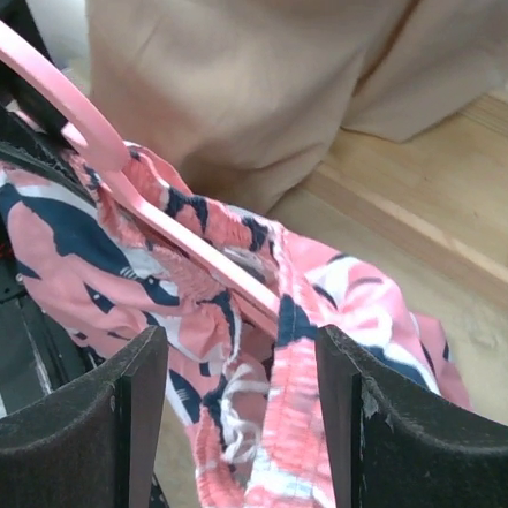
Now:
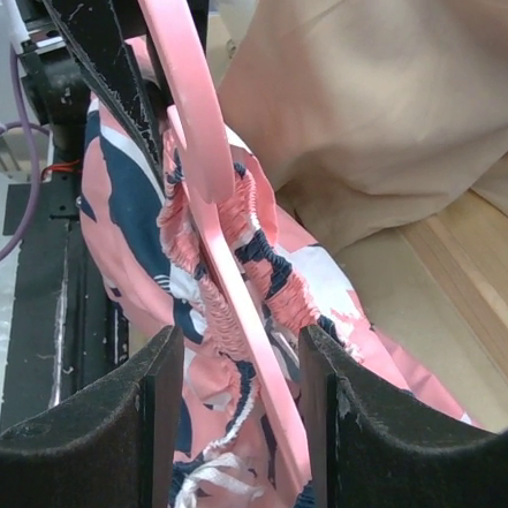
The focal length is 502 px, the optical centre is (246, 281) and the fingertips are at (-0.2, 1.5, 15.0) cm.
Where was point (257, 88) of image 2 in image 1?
[123, 124]
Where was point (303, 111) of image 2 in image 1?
[168, 125]
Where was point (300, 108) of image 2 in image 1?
[164, 125]
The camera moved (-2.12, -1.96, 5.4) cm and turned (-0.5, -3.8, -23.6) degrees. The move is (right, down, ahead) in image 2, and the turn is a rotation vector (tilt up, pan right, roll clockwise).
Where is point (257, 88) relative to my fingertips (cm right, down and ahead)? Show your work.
In image 1: (123, 124)
Lens distortion: small
With the camera's turn undone = (123, 124) rotated by (0.5, 3.8, 23.6) degrees = (230, 92)
Parallax in x = 230 − 257 = -27 px
Pixels from centre = 230 − 246 = -16 px
Depth = (focal length × move right − pixels from centre × move ahead) ÷ parallax = (502 × (-2.12) − (-16) × 5.4) ÷ (-27) = (-1064.24 − (-86.4)) ÷ (-27) = -977.84 ÷ (-27) = 36.2 cm
Right of the camera = (x − centre x) × depth ÷ focal length = (257 − 246) × 36.2 ÷ 502 = 0.8 cm
Down from the camera = (y − centre y) × depth ÷ focal length = (88 − 281) × 36.2 ÷ 502 = -13.9 cm
From the fingertips = (right, down, depth) − fingertips = (0.8, -13.9, 36.2) − (-0.2, 1.5, 15.0) = (1.0, -15.4, 21.2) cm
Between the fingers? no
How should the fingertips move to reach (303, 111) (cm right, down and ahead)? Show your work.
In image 1: (168, 125)
Lens distortion: small
With the camera's turn undone = (168, 125) rotated by (0.5, 3.8, 23.6) degrees = (270, 109)
Parallax in x = 270 − 303 = -33 px
Pixels from centre = 270 − 246 = 24 px
Depth = (focal length × move right − pixels from centre × move ahead) ÷ parallax = (502 × (-2.12) − 24 × 5.4) ÷ (-33) = (-1064.24 − 129.6) ÷ (-33) = -1193.84 ÷ (-33) = 36.2 cm
Right of the camera = (x − centre x) × depth ÷ focal length = (303 − 246) × 36.2 ÷ 502 = 4.1 cm
Down from the camera = (y − centre y) × depth ÷ focal length = (111 − 281) × 36.2 ÷ 502 = -12.3 cm
From the fingertips = (right, down, depth) − fingertips = (4.1, -12.3, 36.2) − (-0.2, 1.5, 15.0) = (4.3, -13.8, 21.2) cm
Between the fingers? no
